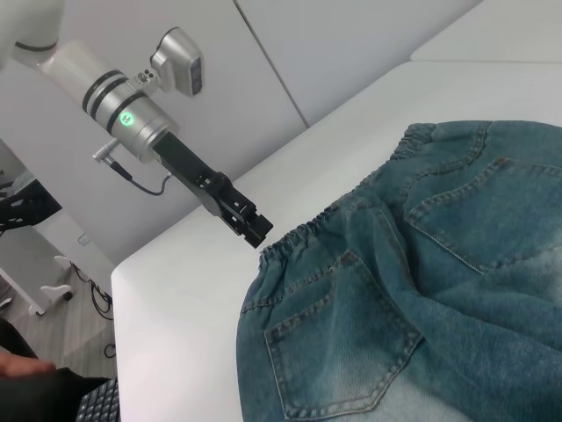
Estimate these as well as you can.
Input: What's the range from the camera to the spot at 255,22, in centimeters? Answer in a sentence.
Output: From the lens, the spot at 255,22 is about 77.0cm away.
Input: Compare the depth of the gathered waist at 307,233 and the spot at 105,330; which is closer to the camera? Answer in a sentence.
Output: Between the gathered waist at 307,233 and the spot at 105,330, the one closer to the camera is the gathered waist at 307,233.
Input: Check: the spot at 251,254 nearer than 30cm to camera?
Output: no
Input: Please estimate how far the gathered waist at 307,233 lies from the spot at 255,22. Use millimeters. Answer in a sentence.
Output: Measured in 3D, the distance from the gathered waist at 307,233 to the spot at 255,22 is 377mm.
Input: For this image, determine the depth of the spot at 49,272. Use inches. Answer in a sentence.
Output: Along the camera's viewing axis, the spot at 49,272 is 106.9in out.
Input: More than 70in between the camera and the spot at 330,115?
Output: no
